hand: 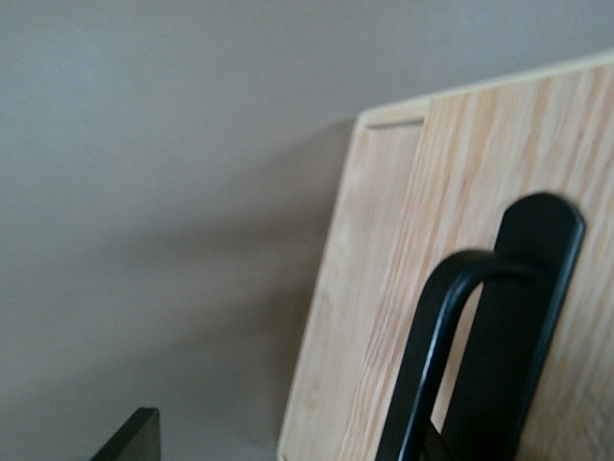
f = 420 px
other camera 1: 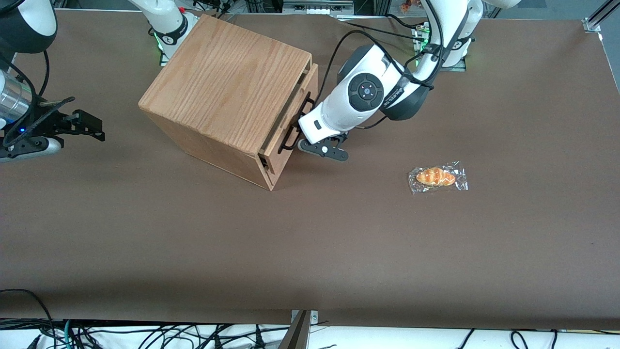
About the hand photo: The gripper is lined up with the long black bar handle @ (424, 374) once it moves forty-four millimetres right and twenty-eight millimetres up.
